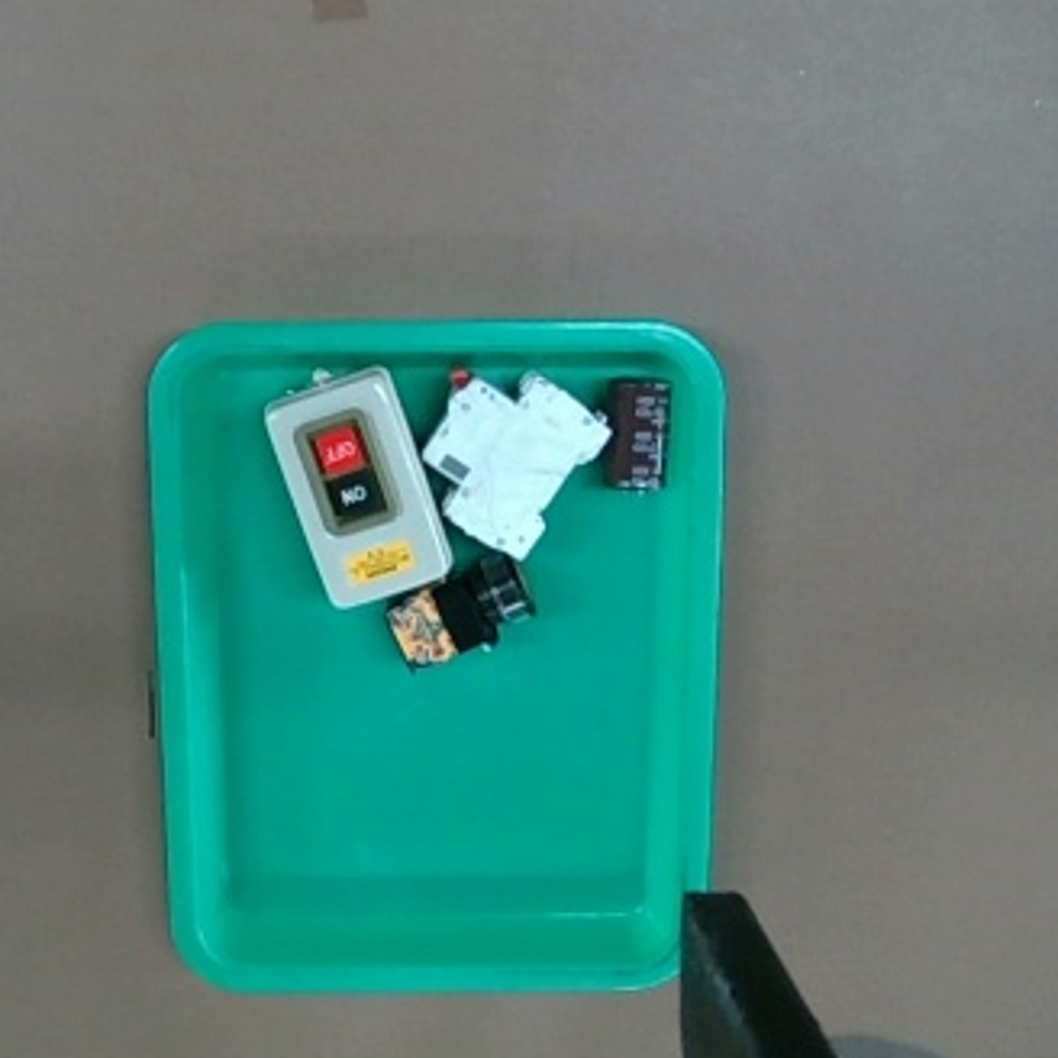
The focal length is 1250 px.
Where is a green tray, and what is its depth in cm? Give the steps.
Location: (437, 888)
Opposite edges: (435, 320), (435, 991)
Size in the image = 991 − 320 = 671 px
Physical size ≈ 33.1 cm
Distance = focal length × physical size / size in the image = 1250 × 33.1 / 671 = 61.7 cm
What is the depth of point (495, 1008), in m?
0.649
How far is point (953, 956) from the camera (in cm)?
64.2
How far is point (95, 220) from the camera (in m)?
0.580
